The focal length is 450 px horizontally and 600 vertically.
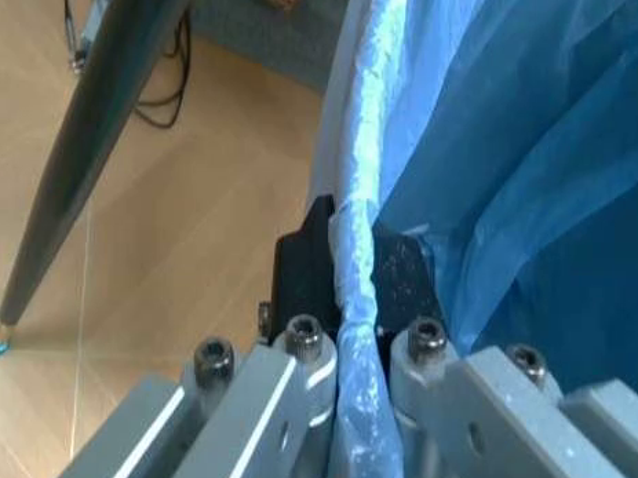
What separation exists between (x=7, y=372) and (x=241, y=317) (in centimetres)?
42.0

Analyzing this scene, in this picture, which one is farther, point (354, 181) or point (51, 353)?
point (51, 353)

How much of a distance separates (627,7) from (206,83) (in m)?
0.97

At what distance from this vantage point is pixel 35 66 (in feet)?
2.69

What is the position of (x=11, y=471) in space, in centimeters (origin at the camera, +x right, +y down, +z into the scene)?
(-45.9, 26.1, 65.2)

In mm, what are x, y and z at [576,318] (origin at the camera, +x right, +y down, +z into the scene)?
(137, 32, 241)

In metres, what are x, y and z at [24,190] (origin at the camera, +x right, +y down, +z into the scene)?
(-0.518, -0.063, 0.760)

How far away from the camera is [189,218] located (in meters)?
0.93

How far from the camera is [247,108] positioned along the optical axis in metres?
1.10

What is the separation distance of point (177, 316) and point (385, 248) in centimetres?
80.8

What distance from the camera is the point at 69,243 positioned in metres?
0.78

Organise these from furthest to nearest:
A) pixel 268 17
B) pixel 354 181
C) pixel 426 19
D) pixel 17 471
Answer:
pixel 268 17 → pixel 17 471 → pixel 426 19 → pixel 354 181

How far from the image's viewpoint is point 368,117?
4.62 inches

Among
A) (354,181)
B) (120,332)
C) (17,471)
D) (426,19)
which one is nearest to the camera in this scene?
(354,181)

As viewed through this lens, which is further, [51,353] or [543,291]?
[51,353]

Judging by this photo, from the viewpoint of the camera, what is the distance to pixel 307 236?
0.12 m

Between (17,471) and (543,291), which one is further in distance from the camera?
(17,471)

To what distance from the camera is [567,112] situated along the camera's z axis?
0.690 feet

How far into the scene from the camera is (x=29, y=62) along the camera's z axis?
32.20 inches

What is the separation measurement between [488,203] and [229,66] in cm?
96.5

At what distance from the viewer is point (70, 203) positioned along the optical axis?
437mm

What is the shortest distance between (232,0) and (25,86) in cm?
45.7

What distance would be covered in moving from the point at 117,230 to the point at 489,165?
768 millimetres
